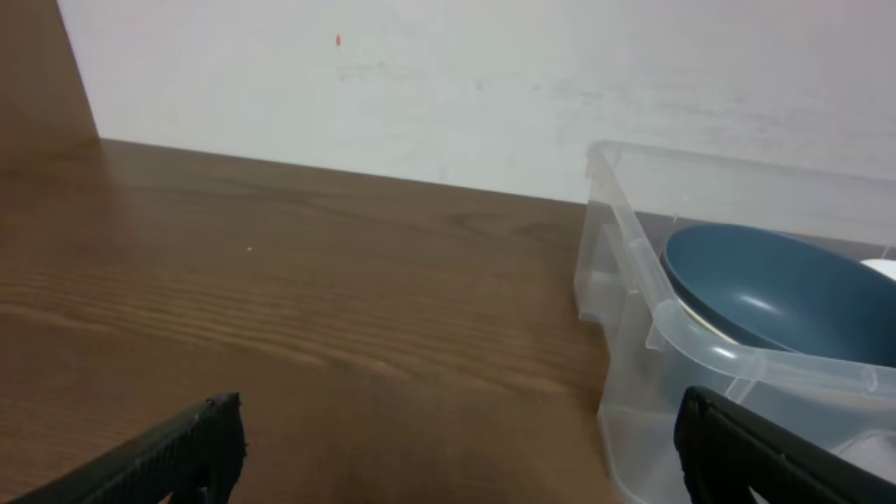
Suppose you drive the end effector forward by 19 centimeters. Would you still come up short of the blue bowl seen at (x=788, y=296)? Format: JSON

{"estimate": true}

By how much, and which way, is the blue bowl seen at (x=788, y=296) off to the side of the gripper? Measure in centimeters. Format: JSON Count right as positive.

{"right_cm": 26.6}

